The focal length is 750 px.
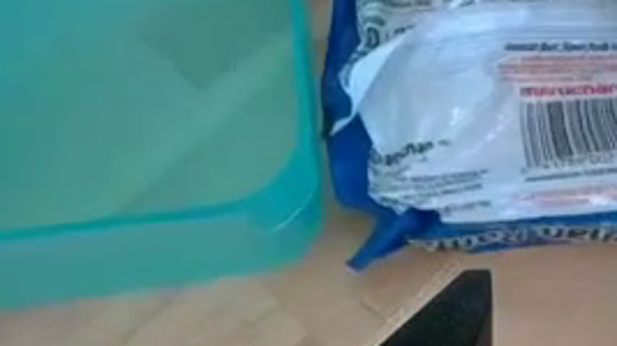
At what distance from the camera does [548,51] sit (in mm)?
202

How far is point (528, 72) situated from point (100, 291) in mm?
133

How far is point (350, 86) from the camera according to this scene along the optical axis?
0.698 ft

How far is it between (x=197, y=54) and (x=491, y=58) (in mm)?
99

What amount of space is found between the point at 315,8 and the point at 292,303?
0.328 ft

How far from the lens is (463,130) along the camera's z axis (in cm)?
19.9

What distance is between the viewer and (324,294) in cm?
21.5

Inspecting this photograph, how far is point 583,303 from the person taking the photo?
19.9 cm

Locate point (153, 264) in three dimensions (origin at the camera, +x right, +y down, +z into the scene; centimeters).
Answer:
(-3.7, 2.3, 20.2)

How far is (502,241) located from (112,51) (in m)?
0.14

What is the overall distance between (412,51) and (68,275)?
0.11 m

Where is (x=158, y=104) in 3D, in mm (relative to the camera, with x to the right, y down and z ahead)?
(-45, -21, 249)

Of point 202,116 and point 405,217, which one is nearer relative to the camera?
point 405,217

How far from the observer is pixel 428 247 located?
21.1 centimetres

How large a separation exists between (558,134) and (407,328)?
0.415 ft

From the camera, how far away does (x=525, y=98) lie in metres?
0.20

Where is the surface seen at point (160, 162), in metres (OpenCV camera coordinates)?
(-0.042, -0.003, 0.241)

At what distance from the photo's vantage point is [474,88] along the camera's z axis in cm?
20.1

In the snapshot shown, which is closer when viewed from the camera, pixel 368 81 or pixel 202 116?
pixel 368 81

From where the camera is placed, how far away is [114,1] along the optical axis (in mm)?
269
